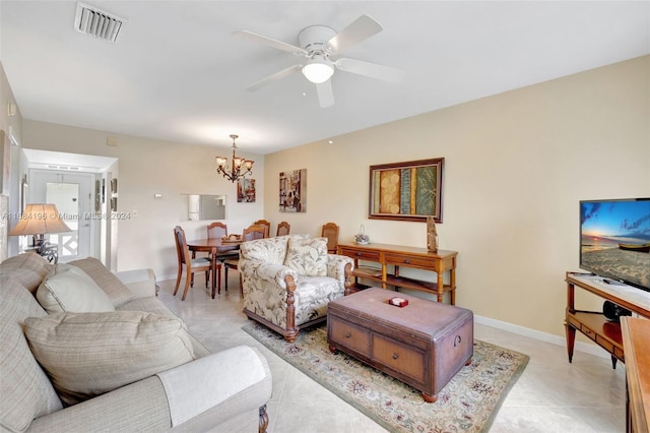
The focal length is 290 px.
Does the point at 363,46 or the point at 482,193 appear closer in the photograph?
the point at 363,46

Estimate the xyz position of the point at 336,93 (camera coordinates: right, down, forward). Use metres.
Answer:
(0.12, -1.30, 3.02)

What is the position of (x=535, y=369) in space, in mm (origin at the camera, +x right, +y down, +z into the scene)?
(1668, 1210, 2266)

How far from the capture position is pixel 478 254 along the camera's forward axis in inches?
126

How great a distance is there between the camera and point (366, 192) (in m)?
4.30

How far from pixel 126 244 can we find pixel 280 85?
148 inches

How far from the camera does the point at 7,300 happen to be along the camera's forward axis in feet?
3.40

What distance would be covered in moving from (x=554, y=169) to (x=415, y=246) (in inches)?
64.3

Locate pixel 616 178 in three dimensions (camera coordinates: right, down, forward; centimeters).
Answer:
(246, -32, 241)

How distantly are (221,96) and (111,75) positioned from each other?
0.96 m

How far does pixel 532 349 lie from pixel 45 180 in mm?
8360

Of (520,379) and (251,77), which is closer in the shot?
(520,379)

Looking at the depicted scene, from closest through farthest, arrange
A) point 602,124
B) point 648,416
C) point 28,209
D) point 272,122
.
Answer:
point 648,416 < point 602,124 < point 28,209 < point 272,122

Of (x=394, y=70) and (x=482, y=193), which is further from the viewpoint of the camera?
(x=482, y=193)

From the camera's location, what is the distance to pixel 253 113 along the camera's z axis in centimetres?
362

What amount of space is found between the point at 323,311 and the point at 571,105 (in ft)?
10.1

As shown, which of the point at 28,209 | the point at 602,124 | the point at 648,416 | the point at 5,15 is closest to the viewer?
the point at 648,416

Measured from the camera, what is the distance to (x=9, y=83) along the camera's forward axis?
2.75 meters

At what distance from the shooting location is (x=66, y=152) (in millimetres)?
4188

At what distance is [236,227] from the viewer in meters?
5.99

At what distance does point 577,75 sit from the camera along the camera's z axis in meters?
2.58

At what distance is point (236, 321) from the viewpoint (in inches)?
125

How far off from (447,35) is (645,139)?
1847 mm
